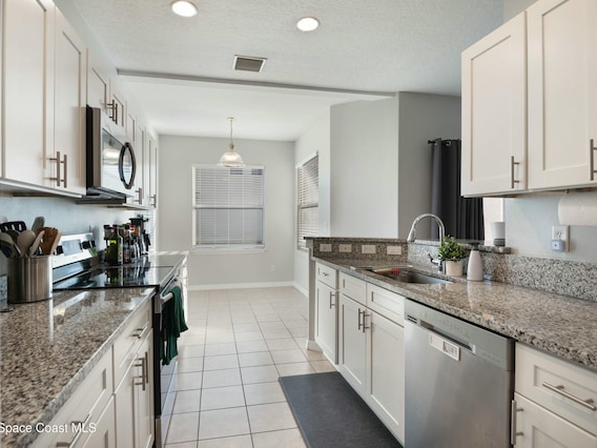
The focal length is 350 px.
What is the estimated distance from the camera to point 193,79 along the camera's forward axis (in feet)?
11.1

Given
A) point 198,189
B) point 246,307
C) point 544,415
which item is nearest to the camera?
point 544,415

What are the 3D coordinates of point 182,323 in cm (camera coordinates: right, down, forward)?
(-77, 66, 228)

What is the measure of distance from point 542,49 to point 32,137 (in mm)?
2079

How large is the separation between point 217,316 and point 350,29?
3.57 m

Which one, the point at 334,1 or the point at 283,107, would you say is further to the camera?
the point at 283,107

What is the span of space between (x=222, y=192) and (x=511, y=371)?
5.63 meters

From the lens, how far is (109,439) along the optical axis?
109 centimetres

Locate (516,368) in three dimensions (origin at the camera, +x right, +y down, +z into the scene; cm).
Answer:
(70, 47, 114)

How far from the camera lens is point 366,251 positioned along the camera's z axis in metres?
3.11

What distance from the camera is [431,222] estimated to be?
12.7ft

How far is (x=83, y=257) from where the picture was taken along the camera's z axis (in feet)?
8.15

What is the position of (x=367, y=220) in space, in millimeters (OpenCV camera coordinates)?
(856, -46, 4341)

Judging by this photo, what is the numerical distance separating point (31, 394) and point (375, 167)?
397cm

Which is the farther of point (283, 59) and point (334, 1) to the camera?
point (283, 59)

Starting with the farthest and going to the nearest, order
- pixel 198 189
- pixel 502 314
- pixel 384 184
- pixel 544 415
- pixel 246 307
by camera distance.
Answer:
pixel 198 189 > pixel 246 307 > pixel 384 184 > pixel 502 314 > pixel 544 415

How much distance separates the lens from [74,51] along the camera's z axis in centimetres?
167

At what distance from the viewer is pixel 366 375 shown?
7.14 ft

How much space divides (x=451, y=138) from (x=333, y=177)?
1462mm

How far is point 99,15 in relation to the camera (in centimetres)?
235

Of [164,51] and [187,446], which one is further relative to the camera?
[164,51]

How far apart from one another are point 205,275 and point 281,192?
201 centimetres

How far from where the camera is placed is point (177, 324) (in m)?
2.16
